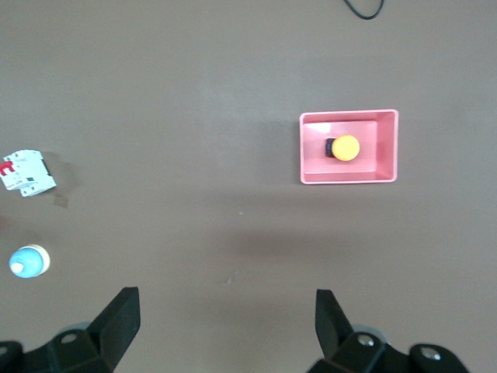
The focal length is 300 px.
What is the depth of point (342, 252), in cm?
54.9
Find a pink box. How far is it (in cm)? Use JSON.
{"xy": [382, 148], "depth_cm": 49.8}
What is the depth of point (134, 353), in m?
0.612
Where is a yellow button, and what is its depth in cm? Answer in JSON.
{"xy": [345, 147], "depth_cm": 44.8}
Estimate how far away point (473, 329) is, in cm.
54.7
